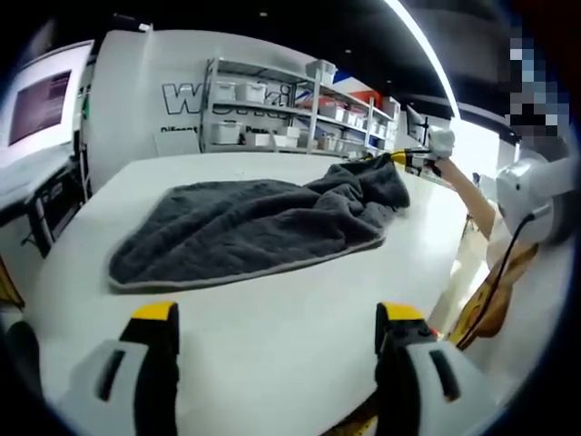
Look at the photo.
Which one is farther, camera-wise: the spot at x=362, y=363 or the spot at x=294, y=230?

spot at x=294, y=230

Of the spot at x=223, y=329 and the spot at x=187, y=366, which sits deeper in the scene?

spot at x=223, y=329

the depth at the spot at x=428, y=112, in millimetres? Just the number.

4143

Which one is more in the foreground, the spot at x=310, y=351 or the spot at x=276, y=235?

spot at x=310, y=351

